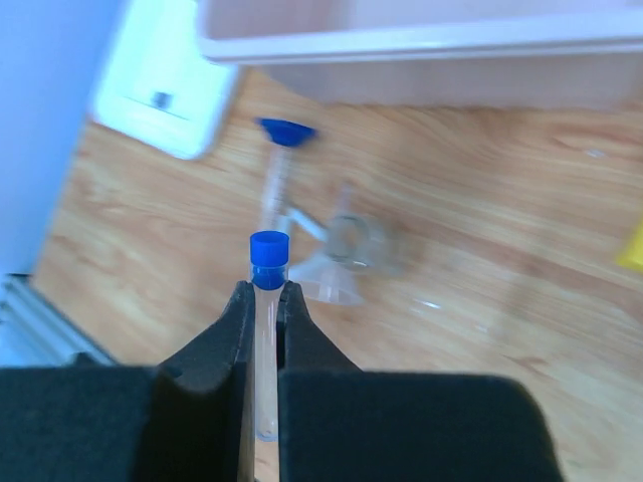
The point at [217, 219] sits 44.5 centimetres from the camera.
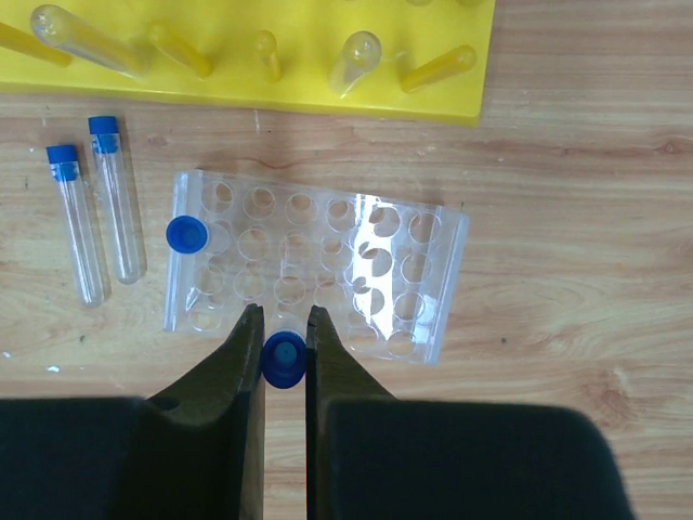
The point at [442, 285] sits 25.6 centimetres from the camera.
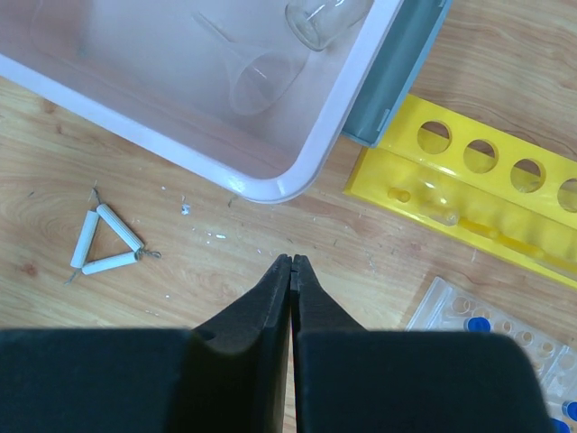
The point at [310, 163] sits 20.0 centimetres from the camera.
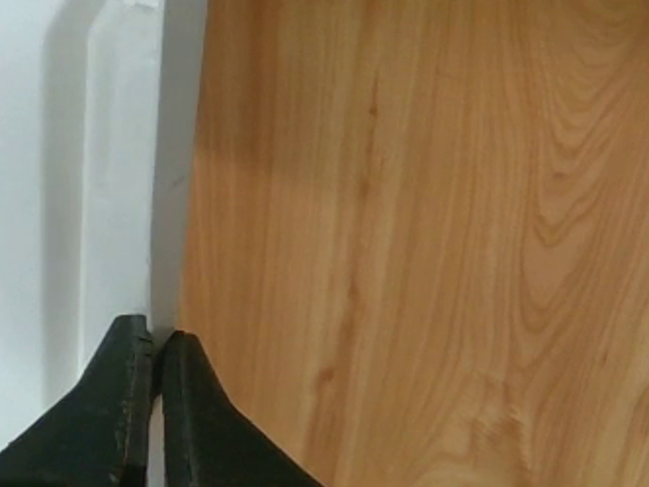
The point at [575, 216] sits 36.7 centimetres from the camera.
